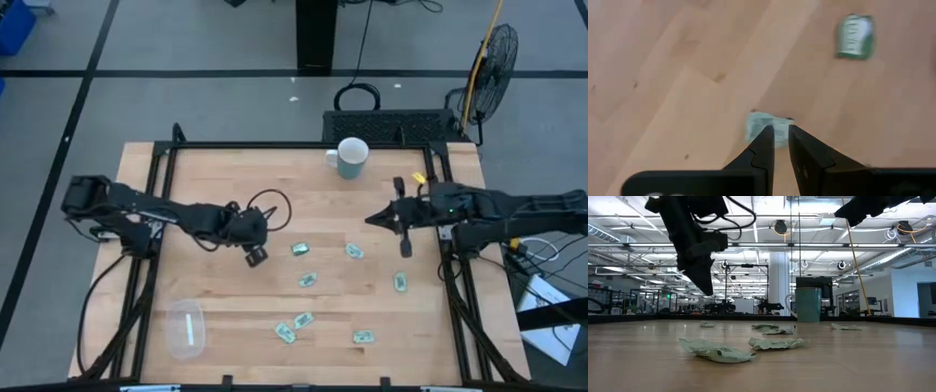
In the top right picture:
Find the true width of the packet at 855,36.
about 0.036 m

The packet at 855,36 — depth?
about 0.175 m

